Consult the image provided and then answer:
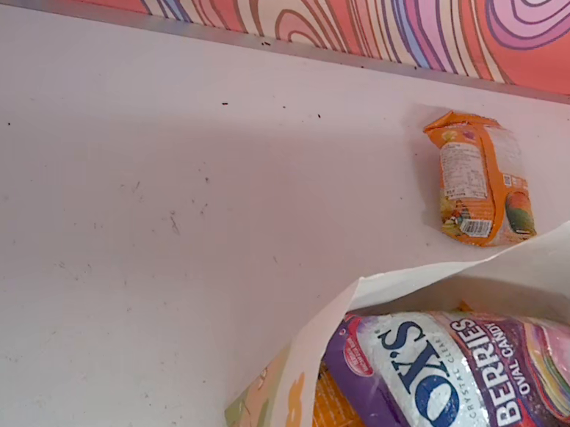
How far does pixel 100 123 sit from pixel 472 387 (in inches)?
16.24

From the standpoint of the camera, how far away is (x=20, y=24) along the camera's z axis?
53.6 cm

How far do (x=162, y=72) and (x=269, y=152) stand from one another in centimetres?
12.7

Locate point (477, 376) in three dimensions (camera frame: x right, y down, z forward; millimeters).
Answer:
(82, 65, 193)

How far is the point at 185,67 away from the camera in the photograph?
550mm

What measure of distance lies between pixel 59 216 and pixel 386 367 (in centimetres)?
33.0

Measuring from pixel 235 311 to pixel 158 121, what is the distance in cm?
19.0

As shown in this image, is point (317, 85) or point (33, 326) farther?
point (317, 85)

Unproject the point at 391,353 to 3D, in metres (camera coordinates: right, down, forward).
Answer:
(0.048, 0.059, 0.214)

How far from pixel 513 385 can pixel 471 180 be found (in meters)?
0.331

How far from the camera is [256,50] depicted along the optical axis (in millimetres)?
581

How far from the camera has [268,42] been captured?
61.0cm

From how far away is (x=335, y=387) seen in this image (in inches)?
8.79

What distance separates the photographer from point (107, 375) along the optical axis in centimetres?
39.5

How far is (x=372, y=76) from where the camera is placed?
59.9 cm

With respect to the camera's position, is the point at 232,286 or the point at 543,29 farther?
the point at 543,29

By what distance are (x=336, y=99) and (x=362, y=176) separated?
9.7cm

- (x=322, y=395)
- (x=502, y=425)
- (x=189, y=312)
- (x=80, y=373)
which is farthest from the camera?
(x=189, y=312)

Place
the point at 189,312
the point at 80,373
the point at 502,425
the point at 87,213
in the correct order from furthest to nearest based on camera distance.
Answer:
1. the point at 87,213
2. the point at 189,312
3. the point at 80,373
4. the point at 502,425

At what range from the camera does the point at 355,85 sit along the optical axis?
1.923 ft

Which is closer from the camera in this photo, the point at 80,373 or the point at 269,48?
the point at 80,373

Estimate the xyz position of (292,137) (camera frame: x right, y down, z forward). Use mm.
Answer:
(13, -72, 531)

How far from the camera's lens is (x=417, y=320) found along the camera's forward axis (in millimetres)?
225
